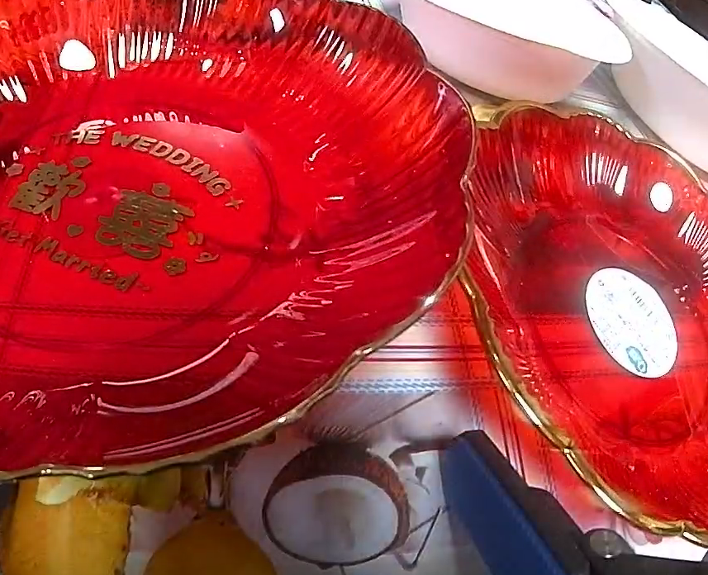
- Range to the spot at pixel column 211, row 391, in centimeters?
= 11.6
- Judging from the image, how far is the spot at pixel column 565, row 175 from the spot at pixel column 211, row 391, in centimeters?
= 15.2
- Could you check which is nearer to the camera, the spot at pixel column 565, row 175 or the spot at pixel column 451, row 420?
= spot at pixel column 451, row 420
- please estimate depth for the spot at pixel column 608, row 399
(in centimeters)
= 14.0
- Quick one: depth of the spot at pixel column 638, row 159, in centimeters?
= 18.4
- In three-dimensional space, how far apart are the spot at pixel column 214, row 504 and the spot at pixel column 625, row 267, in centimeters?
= 16.3
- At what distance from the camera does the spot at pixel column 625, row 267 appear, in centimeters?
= 17.5
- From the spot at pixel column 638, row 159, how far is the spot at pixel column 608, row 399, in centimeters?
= 10.4
